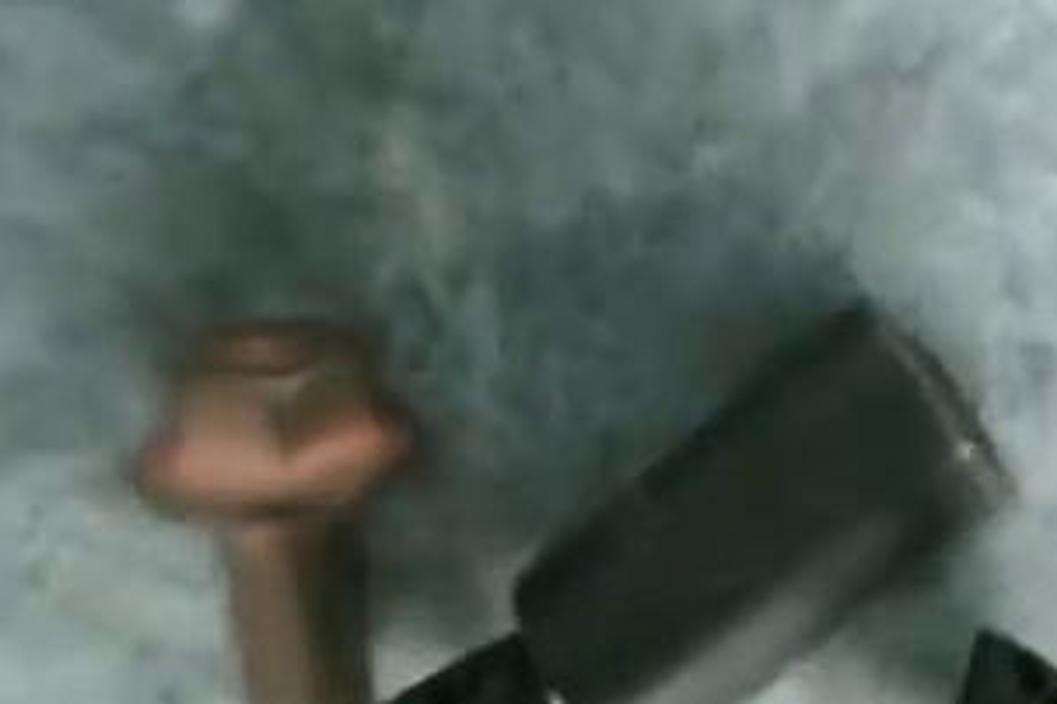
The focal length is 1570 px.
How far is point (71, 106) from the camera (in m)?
0.12
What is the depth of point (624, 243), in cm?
11.6
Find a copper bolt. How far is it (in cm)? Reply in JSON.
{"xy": [278, 495], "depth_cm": 12.0}
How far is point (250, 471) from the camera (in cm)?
11.9
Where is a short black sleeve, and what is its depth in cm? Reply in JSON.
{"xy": [754, 523], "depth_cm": 11.2}
